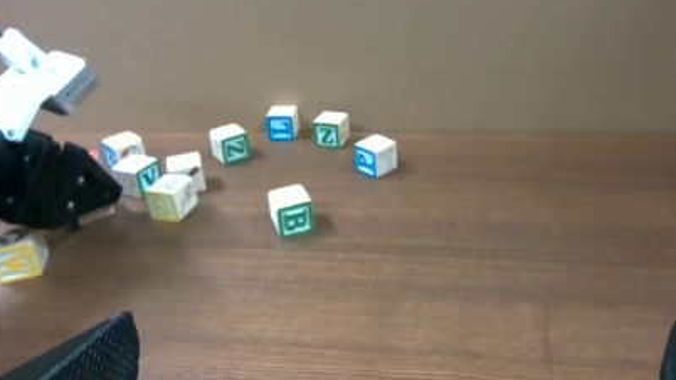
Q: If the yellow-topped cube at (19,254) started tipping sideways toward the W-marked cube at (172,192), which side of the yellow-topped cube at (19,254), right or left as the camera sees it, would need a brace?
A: right
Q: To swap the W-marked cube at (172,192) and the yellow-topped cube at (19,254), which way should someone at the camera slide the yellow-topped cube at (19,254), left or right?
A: right
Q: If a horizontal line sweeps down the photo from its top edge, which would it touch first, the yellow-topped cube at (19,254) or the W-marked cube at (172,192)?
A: the W-marked cube
